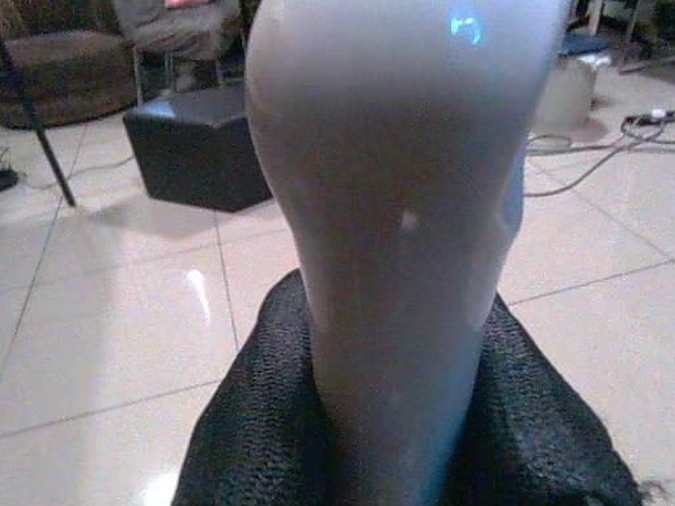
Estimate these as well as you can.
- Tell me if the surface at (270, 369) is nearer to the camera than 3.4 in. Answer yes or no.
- Yes
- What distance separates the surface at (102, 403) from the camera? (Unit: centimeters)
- The camera is separated from the surface at (102, 403) by 99.7 cm.
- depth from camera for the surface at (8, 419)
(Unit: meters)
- The z-distance from the camera to the surface at (8, 419) is 0.985 m.
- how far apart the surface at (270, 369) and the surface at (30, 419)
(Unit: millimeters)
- The estimated distance from the surface at (30, 419) to the surface at (270, 369) is 1118 mm.
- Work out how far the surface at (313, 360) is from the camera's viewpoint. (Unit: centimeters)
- In camera coordinates, the surface at (313, 360) has a depth of 6.1 cm.
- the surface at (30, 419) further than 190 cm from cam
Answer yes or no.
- No
